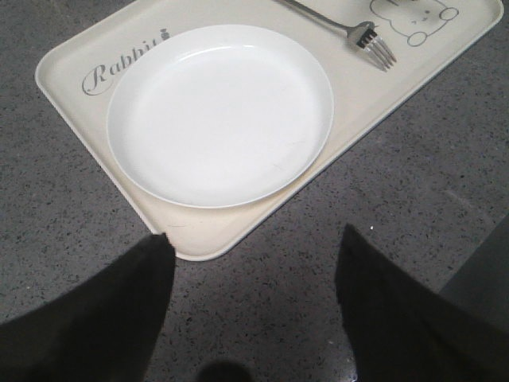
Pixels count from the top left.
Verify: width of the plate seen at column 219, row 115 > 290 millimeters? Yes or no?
no

